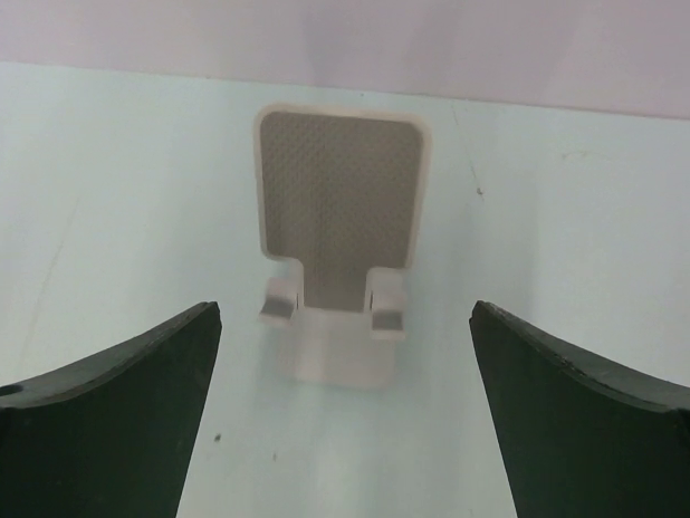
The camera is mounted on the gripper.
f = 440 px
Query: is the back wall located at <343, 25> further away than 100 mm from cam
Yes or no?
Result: Yes.
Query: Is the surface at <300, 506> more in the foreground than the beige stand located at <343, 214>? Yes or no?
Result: No.
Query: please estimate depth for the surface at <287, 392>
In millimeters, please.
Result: About 239 mm.
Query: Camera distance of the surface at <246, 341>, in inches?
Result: About 9.8 in.
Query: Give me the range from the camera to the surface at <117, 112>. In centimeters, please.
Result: About 29.9 cm.
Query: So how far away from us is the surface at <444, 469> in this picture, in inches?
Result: About 8.8 in.
